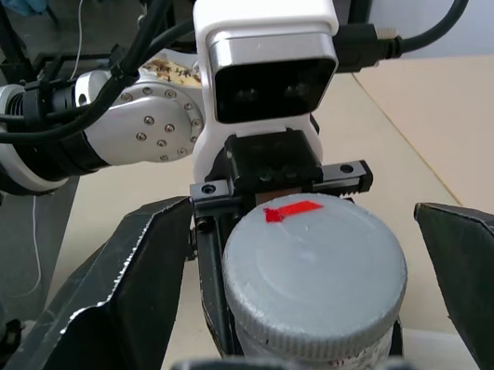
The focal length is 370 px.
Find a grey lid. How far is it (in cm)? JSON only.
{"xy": [316, 278], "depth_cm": 8.9}
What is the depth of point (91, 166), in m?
0.237
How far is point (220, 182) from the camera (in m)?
0.149
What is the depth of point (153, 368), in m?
0.071
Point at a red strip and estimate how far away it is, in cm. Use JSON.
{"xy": [275, 215], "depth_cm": 10.7}
